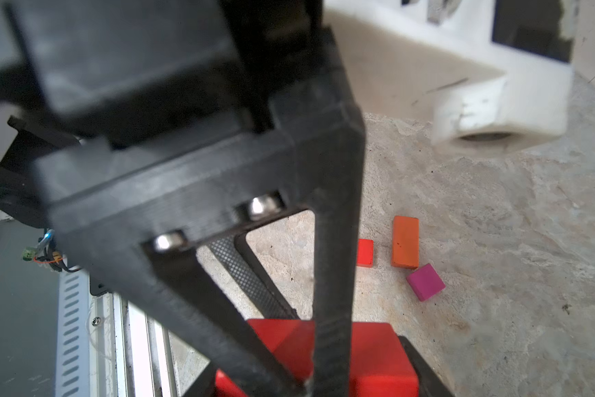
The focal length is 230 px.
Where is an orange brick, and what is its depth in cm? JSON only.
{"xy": [405, 224], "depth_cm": 29.6}
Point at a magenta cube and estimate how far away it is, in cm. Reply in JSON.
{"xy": [425, 283], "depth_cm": 26.7}
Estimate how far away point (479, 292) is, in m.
0.272
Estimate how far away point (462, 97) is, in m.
0.073
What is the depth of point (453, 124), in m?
0.076
